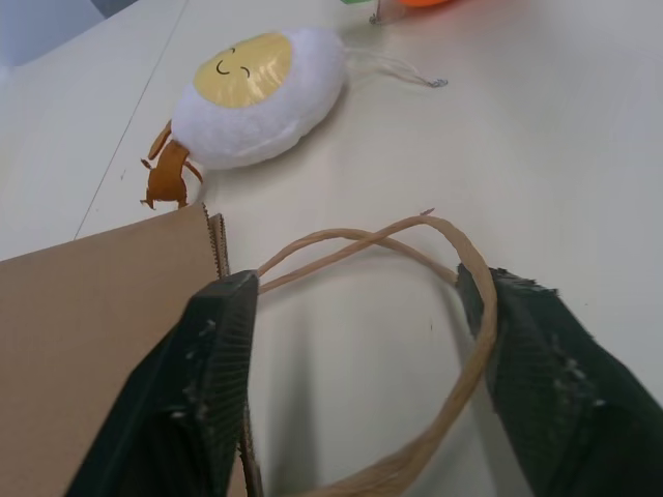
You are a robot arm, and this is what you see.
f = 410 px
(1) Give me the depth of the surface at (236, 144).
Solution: The depth is 18.7 centimeters.
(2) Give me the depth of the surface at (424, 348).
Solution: The depth is 13.0 centimeters.
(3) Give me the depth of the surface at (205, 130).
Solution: The depth is 18.6 centimeters.
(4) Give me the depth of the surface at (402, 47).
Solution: The depth is 22.6 centimeters.
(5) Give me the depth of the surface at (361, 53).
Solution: The depth is 23.8 centimeters.
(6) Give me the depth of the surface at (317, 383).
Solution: The depth is 13.9 centimeters.
